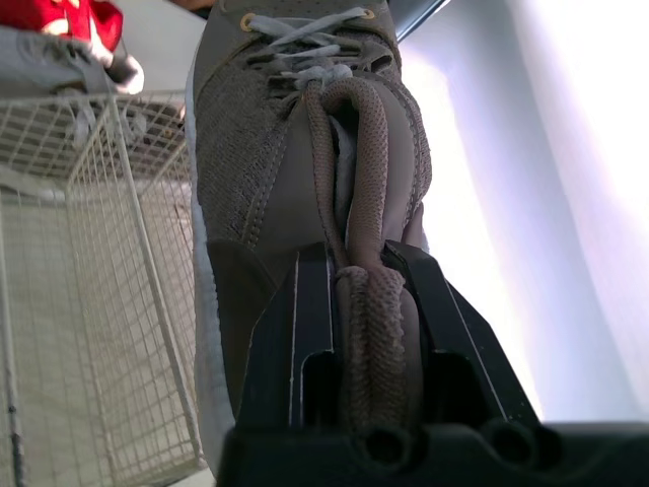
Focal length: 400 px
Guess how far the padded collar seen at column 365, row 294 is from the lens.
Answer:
7.0 cm
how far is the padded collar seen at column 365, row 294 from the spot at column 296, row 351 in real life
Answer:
1.7 cm
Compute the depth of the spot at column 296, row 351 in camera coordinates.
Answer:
6.1 cm
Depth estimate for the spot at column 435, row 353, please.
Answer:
6.1 cm
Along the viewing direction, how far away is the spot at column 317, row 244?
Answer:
9.2 cm
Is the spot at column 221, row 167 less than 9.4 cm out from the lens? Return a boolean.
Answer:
false
